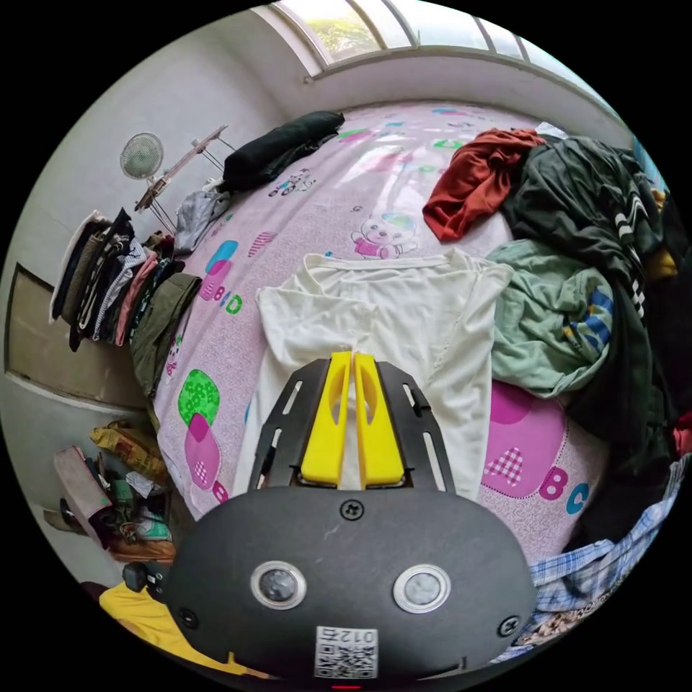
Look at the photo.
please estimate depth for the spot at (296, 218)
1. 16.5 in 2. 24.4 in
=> 1
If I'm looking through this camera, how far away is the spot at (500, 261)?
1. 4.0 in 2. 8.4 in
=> 2
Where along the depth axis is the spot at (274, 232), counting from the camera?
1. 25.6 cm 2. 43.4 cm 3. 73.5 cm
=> 2
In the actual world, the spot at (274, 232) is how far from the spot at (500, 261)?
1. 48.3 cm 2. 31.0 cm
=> 1
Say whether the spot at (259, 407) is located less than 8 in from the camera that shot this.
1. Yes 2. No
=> 2
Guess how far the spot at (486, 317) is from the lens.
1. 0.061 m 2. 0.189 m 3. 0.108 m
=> 2
